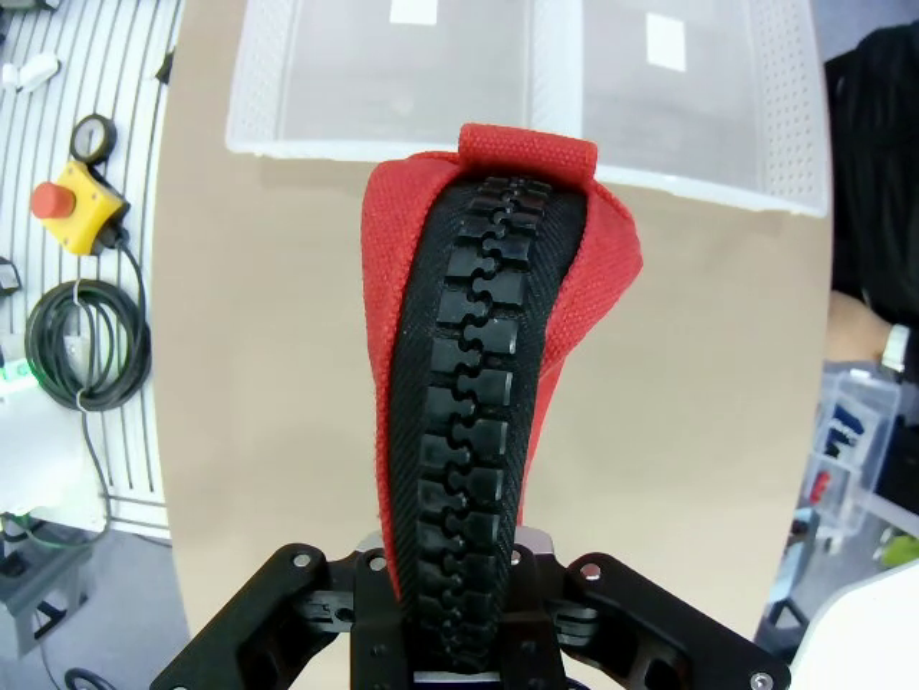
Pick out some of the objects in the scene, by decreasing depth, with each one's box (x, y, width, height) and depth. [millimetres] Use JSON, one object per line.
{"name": "clear plastic box", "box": [801, 369, 99, 167], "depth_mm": 1373}
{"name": "coiled black cable", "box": [17, 242, 135, 306], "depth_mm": 486}
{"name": "black pressure gauge", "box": [70, 114, 46, 51], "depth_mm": 441}
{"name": "clear plastic box", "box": [225, 0, 604, 216], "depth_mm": 370}
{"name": "black fabric", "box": [826, 22, 93, 304], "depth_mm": 363}
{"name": "black fabric", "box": [388, 178, 198, 440], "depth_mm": 83}

